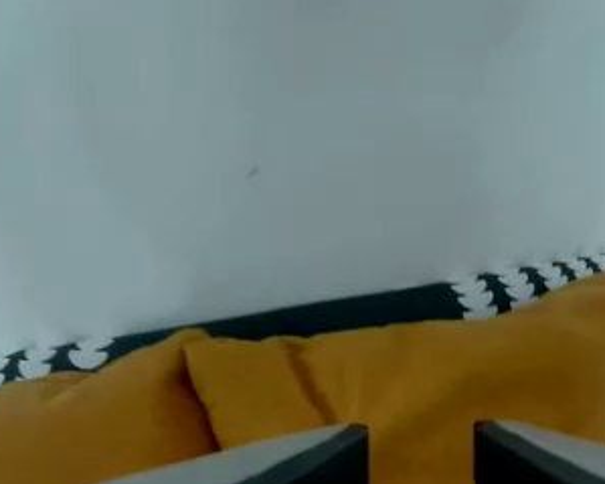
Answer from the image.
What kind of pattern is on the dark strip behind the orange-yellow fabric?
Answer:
Columns of stacked, rounded white shapes
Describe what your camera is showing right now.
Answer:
Your gripper's two fingers are at the bottom of the view, in front of rumpled orange-yellow fabric, with a strip of dark patterned material behind it and a plain pale surface above.
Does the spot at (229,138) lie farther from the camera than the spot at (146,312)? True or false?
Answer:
False
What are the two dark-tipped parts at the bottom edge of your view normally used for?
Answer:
Gripping objects
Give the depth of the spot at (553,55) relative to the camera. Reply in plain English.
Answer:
Its depth is about 21.4 cm.
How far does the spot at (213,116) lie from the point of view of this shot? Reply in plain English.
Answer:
Close to 23.6 cm.
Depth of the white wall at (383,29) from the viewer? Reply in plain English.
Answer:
Its depth is about 21.2 cm.
